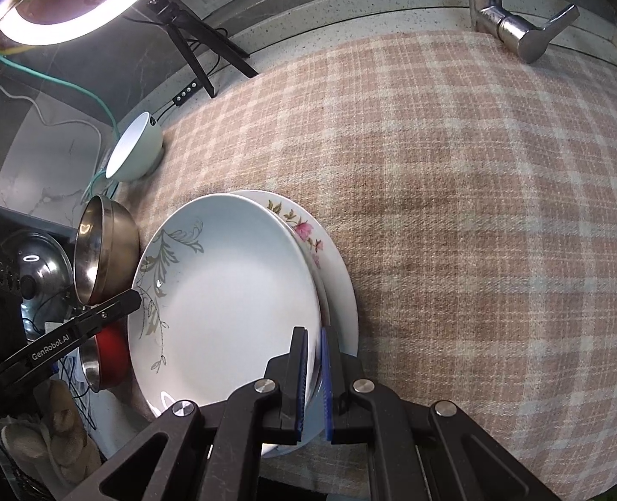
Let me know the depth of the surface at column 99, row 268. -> 22.0 centimeters
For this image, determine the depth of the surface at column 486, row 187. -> 14.1 centimeters
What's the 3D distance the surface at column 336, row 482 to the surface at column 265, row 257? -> 17.6 centimeters
